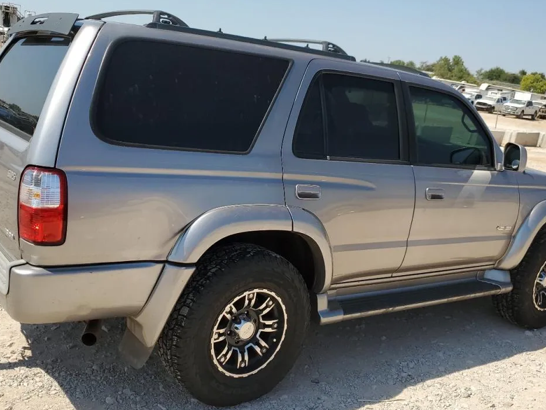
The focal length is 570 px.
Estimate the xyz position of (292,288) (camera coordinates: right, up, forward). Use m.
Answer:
(0.11, -0.47, 3.20)

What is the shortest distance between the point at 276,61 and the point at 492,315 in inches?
126

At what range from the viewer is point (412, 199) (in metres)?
3.74

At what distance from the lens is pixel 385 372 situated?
3.84 metres

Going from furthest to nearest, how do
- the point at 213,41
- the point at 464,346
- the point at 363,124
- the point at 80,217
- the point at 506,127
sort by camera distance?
the point at 506,127 → the point at 464,346 → the point at 363,124 → the point at 213,41 → the point at 80,217

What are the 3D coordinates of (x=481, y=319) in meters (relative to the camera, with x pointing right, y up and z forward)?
(1.81, -0.99, 5.01)

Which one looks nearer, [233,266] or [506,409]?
[233,266]

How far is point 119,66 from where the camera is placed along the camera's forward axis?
272 centimetres

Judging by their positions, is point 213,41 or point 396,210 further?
point 396,210

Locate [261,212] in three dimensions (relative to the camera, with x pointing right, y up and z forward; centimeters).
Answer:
(-6, -4, 302)

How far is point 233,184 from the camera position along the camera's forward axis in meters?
2.97

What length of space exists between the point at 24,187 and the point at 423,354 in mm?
2984

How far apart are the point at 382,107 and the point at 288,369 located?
1.78 m

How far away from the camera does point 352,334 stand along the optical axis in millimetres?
4352

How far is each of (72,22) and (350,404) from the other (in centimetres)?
262

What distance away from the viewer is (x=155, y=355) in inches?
143

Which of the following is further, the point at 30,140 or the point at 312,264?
the point at 312,264

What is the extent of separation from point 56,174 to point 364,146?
6.25ft

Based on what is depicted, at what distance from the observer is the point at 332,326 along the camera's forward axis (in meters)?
4.46

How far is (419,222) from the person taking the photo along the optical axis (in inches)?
150

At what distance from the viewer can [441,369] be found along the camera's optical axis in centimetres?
398

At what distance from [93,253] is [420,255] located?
2.27 metres

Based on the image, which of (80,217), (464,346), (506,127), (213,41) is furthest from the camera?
(506,127)
